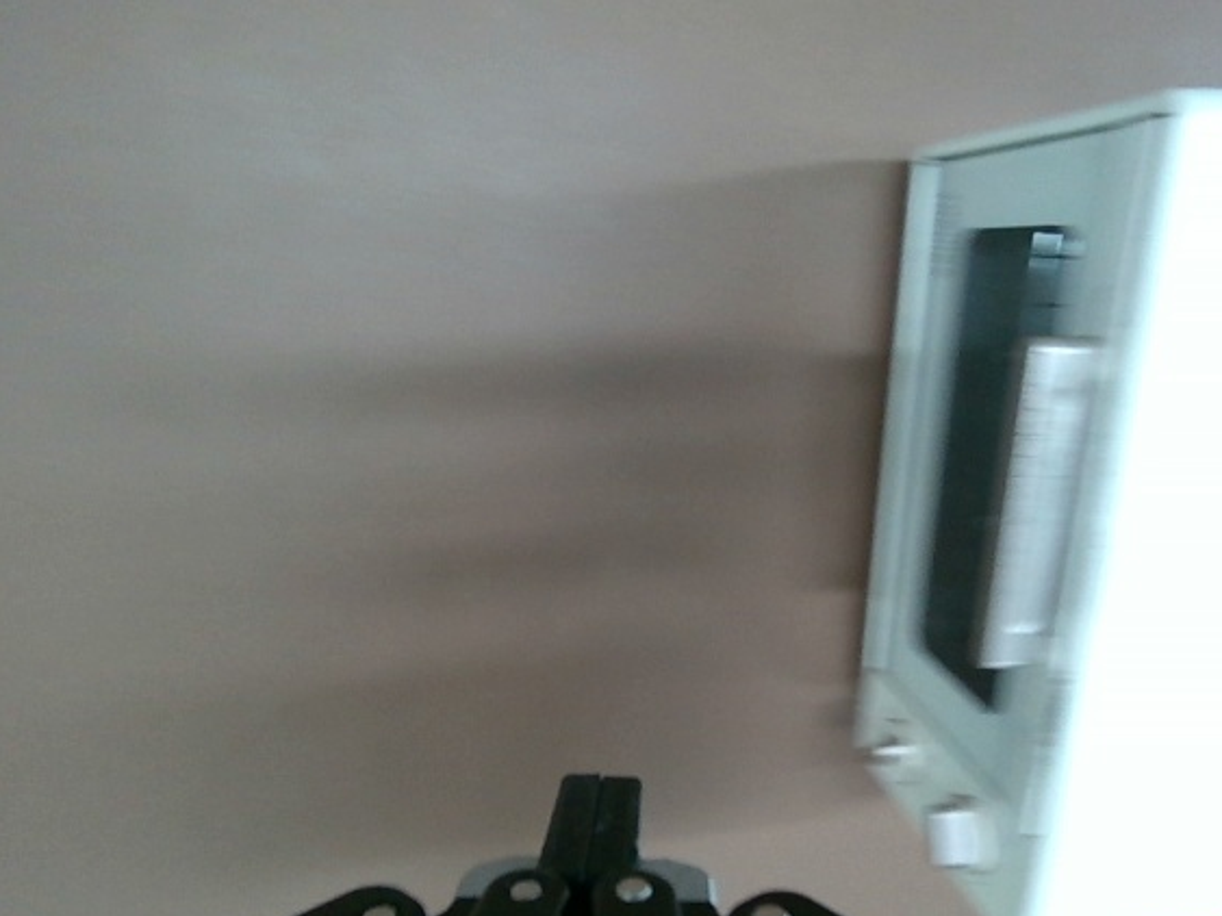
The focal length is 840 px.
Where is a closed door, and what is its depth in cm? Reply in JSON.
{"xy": [936, 435], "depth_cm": 43.6}
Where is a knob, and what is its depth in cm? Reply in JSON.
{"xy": [956, 834], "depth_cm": 41.0}
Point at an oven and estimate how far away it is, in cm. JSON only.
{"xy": [1197, 541], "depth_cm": 32.0}
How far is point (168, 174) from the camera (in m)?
0.388
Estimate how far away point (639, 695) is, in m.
0.525
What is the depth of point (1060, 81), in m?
0.466
